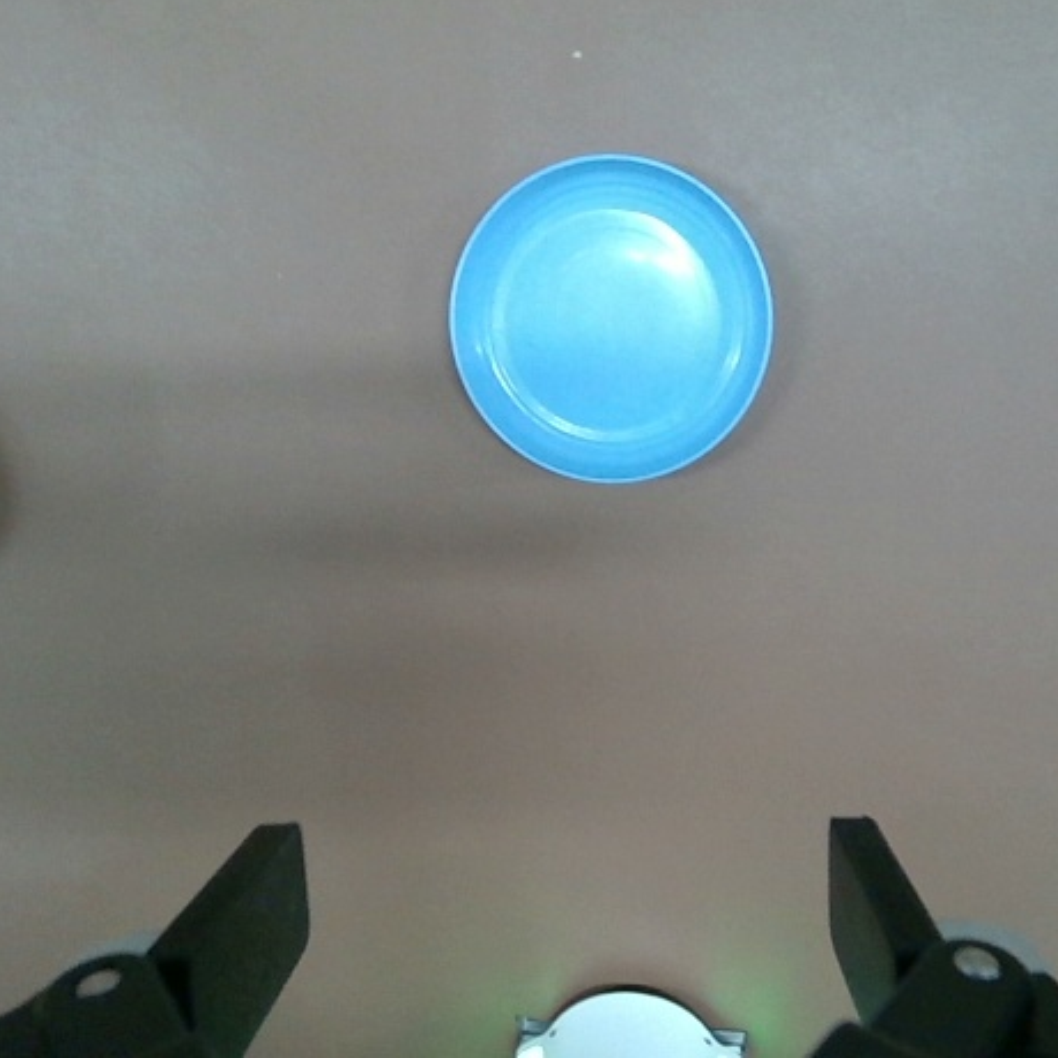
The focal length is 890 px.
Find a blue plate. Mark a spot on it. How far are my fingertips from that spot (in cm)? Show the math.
Where the fingertips would meet: pixel (568, 833), depth ≈ 16.4 cm
Blue plate: pixel (612, 311), depth ≈ 54.6 cm
Forward = object depth − fingertip depth = 54.6 − 16.4 = 38.2 cm
Right of the fingertips ≈ 0.2 cm
Down from the fingertips ≈ -18.1 cm
Straight-line distance = √(forward² + right² + down²) = √(38.2² + 0.2² + (-18.1)²) = 42.3 cm
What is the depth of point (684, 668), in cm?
61.6
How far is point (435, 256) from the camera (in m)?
0.553
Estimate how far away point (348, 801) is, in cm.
66.6
